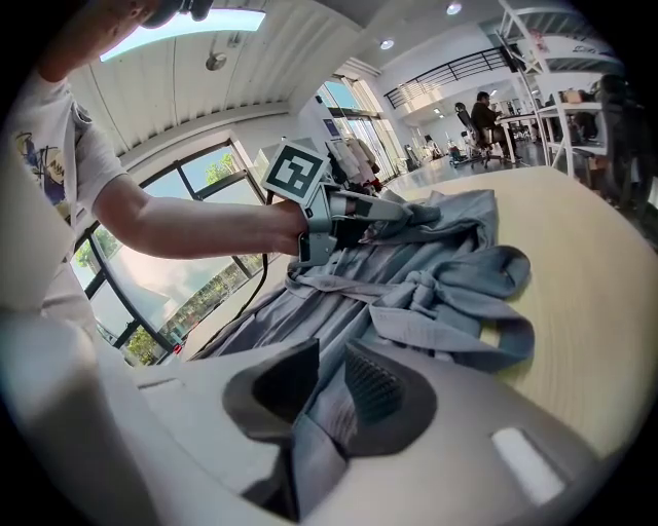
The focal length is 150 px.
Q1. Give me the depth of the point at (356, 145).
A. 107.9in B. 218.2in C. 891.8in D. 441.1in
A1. A

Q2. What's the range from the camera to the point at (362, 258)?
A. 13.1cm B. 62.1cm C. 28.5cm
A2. C

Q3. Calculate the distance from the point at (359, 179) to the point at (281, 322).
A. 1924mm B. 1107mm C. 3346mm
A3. C

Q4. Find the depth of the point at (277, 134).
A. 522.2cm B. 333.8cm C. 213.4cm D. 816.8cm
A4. C

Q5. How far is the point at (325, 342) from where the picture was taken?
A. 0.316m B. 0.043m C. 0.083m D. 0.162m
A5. D

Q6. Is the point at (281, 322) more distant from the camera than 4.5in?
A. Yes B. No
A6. A

